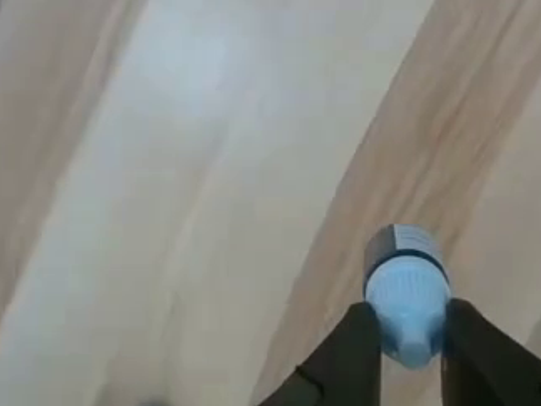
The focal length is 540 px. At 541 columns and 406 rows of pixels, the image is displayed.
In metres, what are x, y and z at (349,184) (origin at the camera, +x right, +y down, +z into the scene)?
(0.029, -0.007, 0.194)

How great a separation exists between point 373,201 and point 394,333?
0.10 meters

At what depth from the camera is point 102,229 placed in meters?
0.21

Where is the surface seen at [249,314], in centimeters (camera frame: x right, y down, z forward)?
(-0.7, 4.2, 20.3)

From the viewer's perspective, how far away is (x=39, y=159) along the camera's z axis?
20.8 cm

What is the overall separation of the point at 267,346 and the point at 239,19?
0.385 feet

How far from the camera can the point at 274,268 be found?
0.20 metres

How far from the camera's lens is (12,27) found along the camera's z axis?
0.672 ft

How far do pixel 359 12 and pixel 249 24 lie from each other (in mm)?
38

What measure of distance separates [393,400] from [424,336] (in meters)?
0.12

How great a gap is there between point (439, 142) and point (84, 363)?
15.4 centimetres

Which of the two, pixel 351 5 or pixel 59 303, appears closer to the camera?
pixel 351 5

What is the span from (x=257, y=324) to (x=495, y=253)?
0.302 ft

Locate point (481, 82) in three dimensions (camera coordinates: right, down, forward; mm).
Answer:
(75, -43, 185)

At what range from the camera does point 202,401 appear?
208mm

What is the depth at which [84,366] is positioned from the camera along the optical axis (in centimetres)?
21.2

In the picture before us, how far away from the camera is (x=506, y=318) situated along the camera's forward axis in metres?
0.19

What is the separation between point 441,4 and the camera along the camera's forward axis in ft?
0.61

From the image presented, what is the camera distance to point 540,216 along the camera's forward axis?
0.19 metres

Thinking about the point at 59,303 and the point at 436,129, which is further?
the point at 59,303
